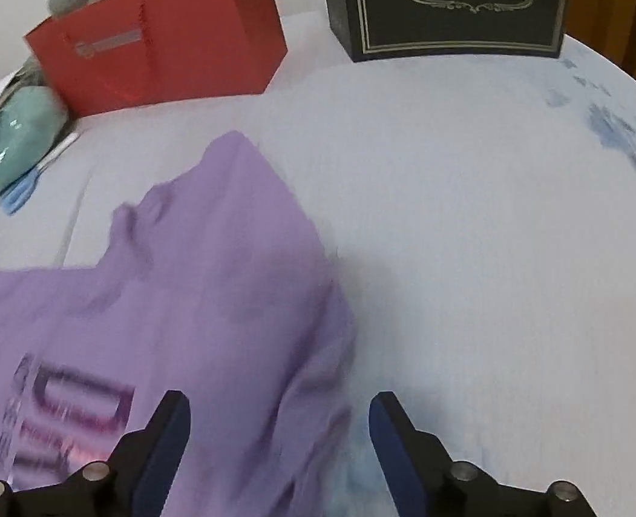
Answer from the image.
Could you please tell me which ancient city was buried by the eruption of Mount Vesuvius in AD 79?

Pompeii was buried by that eruption, as was nearby Herculaneum.

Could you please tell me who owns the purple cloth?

I'm sorry, but I can't tell who owns it from the photo.

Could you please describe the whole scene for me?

A crumpled purple cloth with shiny lettering on it lies on a pale surface with some bluish markings. Behind it are a red bag, a black box with decorative trim, and some greenish and blue items at the left edge. Two dark gripper fingers reach in from the bottom of the view.

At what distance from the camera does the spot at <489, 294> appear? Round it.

8 in.

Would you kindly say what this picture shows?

It shows a gripper's view of a rumpled purple cloth on a pale covered surface, with a red bag and a black box behind it.

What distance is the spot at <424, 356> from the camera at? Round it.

7 in.

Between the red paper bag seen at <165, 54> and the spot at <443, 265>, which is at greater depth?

The red paper bag seen at <165, 54>.

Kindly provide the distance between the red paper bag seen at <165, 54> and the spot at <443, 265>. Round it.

12 in.

